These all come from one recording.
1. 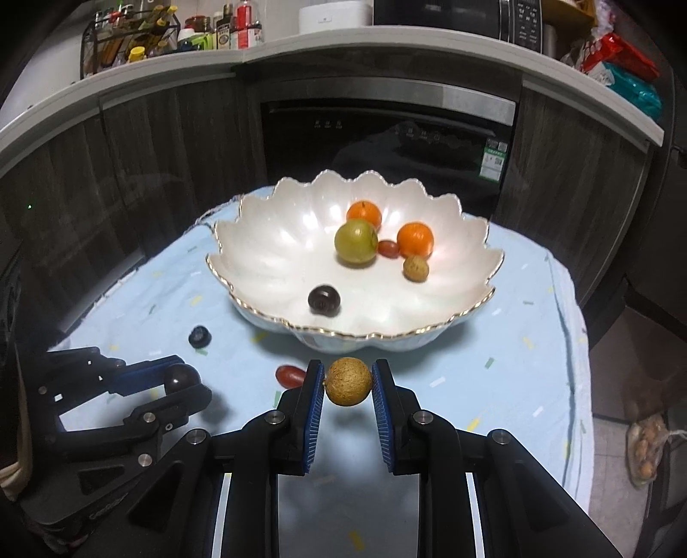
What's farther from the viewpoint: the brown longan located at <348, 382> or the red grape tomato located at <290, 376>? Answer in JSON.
{"answer": "red grape tomato"}

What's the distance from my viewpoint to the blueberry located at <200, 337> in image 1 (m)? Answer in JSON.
{"answer_m": 0.211}

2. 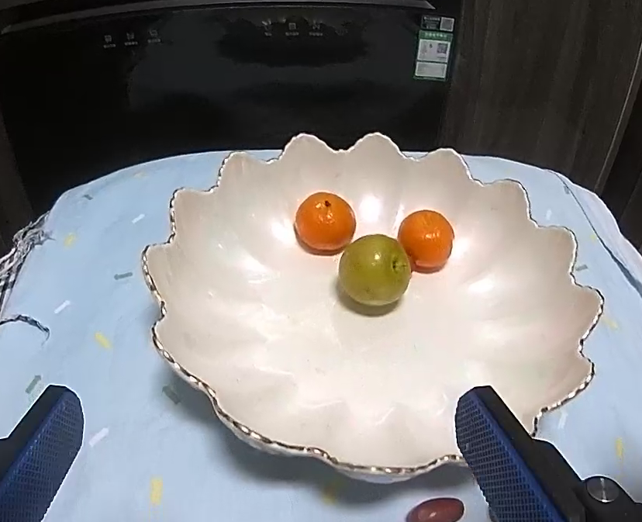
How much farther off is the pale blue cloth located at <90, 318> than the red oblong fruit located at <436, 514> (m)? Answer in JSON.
{"answer_m": 0.089}

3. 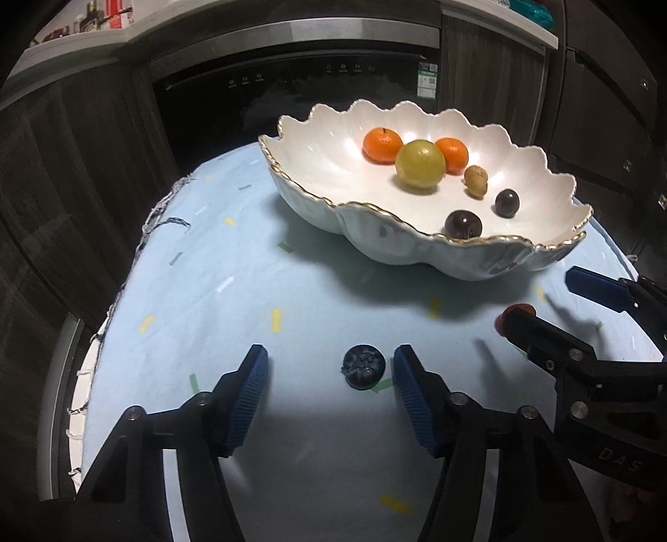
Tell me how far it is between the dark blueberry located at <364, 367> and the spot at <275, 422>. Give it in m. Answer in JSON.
{"answer_m": 0.051}

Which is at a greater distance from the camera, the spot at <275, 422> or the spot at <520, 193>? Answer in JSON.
{"answer": "spot at <520, 193>"}

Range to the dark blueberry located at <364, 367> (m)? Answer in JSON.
{"answer_m": 0.116}

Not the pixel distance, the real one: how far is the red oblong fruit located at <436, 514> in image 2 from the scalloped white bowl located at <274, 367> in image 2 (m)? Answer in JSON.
{"answer_m": 0.132}

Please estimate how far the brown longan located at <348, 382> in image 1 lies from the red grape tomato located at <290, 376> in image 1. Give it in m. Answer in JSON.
{"answer_m": 0.091}

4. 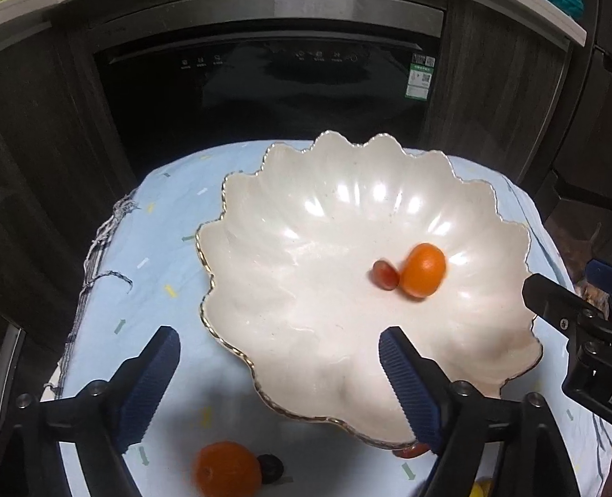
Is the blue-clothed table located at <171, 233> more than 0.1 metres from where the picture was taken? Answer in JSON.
{"answer": true}

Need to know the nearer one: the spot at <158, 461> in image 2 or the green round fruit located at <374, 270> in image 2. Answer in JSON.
{"answer": "spot at <158, 461> in image 2"}

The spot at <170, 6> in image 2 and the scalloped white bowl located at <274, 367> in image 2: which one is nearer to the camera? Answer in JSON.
{"answer": "scalloped white bowl located at <274, 367> in image 2"}

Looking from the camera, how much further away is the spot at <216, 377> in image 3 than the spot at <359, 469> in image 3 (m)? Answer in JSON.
{"answer_m": 0.031}

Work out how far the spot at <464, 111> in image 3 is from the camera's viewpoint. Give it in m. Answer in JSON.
{"answer_m": 0.419}

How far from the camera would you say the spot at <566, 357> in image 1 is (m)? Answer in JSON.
{"answer_m": 0.195}

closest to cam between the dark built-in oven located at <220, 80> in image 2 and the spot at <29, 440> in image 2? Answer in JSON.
{"answer": "spot at <29, 440> in image 2"}

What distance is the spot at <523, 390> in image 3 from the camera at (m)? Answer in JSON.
{"answer_m": 0.105}

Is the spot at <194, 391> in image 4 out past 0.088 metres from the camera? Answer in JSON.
{"answer": true}

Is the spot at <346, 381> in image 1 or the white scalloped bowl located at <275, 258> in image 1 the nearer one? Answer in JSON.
{"answer": "spot at <346, 381> in image 1"}

